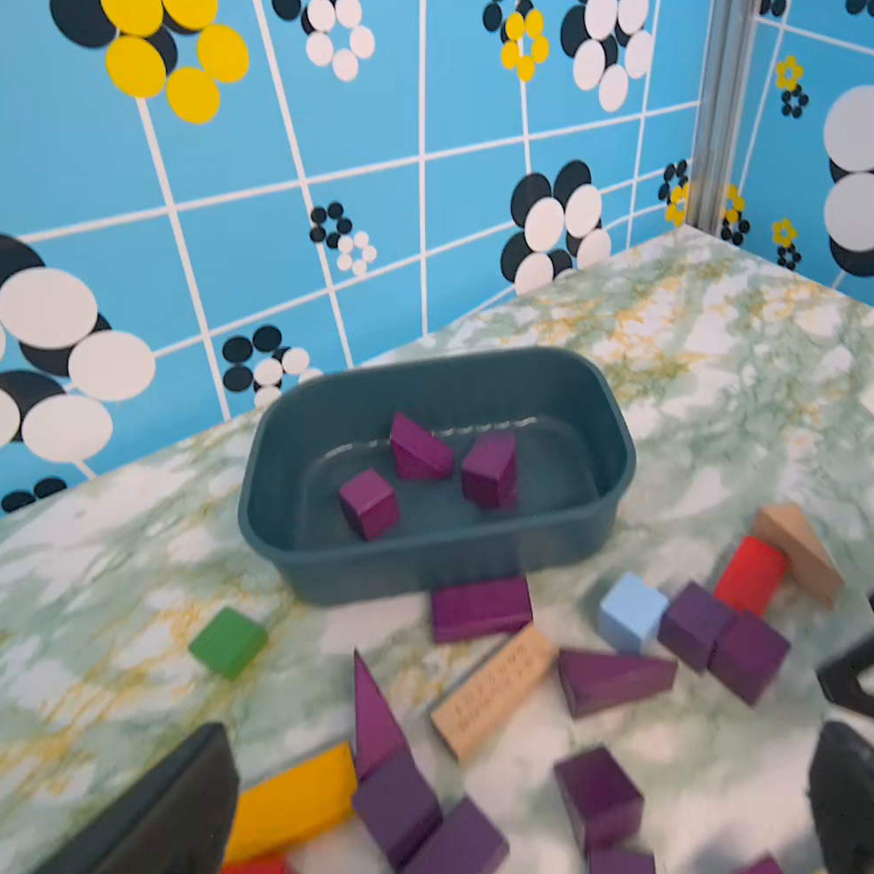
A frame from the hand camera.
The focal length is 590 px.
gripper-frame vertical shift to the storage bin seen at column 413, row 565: 0.14 m down
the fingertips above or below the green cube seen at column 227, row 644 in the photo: below
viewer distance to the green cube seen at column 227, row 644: 0.34 m
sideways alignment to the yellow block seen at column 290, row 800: 0.11 m left
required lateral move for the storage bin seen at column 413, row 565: left
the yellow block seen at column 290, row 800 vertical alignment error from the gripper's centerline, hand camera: 0.20 m down
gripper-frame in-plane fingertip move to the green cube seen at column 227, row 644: 0.16 m left, then 0.18 m down
